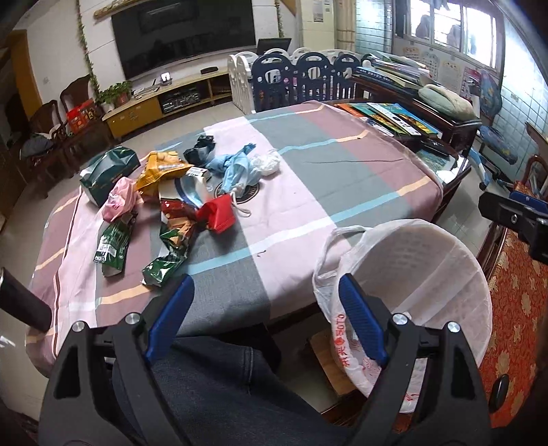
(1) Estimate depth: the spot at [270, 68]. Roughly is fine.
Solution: Its depth is about 52in.
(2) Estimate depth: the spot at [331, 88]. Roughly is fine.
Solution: Its depth is about 63in.
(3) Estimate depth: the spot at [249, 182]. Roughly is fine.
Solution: Its depth is about 14in.
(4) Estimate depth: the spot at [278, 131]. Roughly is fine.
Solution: Its depth is about 20in.
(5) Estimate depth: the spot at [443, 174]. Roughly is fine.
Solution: Its depth is about 15in.
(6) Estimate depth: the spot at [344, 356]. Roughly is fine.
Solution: Its depth is about 7in.
